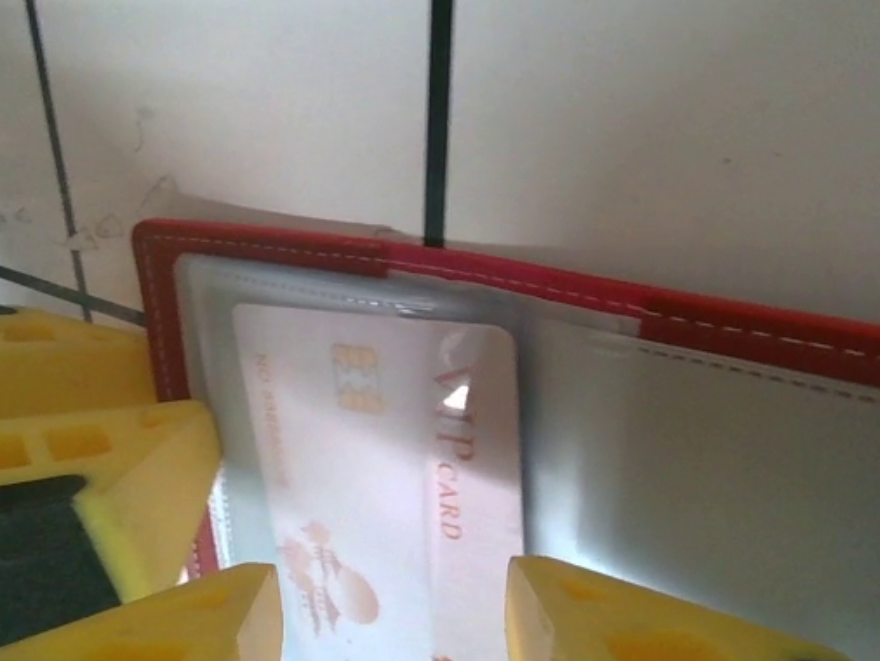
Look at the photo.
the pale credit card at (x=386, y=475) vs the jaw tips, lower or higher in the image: higher
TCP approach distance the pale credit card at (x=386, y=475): 2.9cm
